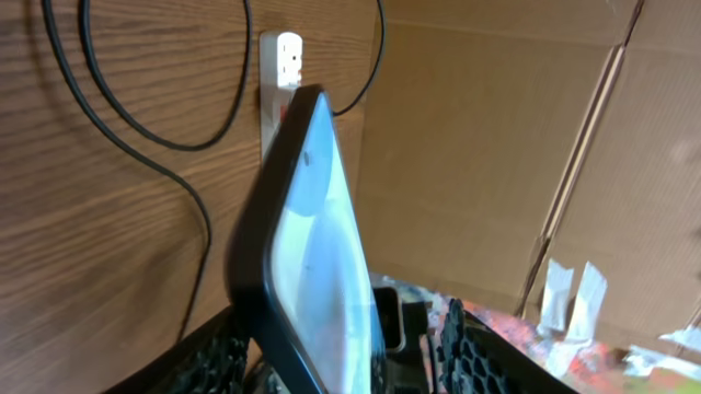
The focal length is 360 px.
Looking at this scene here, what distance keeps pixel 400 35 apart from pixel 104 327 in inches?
27.07

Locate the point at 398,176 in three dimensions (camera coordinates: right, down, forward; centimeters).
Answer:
(10.7, -4.8, 81.7)

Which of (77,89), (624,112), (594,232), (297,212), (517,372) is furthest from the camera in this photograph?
(594,232)

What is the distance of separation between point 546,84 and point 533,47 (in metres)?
0.07

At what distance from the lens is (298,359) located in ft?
0.24

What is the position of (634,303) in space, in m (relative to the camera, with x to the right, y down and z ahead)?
(0.590, 0.221, 0.734)

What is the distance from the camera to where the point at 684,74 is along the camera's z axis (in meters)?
0.59

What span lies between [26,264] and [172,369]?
0.24 metres

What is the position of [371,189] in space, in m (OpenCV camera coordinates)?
(0.048, -0.019, 0.849)

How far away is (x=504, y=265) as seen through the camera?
0.80 metres

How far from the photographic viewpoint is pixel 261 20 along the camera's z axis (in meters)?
0.38

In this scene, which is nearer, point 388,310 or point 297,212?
point 297,212

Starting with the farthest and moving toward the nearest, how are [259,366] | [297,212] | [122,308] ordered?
1. [259,366]
2. [122,308]
3. [297,212]

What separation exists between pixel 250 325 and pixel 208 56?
32.0 cm

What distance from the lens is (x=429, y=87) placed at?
2.411ft

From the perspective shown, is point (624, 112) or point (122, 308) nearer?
point (122, 308)

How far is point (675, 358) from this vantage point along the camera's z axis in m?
0.74

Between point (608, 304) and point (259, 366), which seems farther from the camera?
point (608, 304)

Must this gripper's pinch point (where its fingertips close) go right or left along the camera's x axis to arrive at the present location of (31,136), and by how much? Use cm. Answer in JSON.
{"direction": "left", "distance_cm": 19.0}

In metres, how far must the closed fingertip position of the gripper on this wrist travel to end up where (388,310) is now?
0.16

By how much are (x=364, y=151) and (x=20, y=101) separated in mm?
663

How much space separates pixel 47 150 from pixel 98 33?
83 mm

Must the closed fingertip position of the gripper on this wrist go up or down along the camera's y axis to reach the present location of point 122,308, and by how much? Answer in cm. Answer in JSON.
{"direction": "down", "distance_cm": 6.0}

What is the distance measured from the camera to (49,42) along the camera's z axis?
0.681 feet

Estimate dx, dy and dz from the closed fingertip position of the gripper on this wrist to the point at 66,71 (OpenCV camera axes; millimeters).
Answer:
(-170, -109, 116)

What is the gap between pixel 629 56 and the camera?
0.61 m

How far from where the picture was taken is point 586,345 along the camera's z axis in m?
0.81
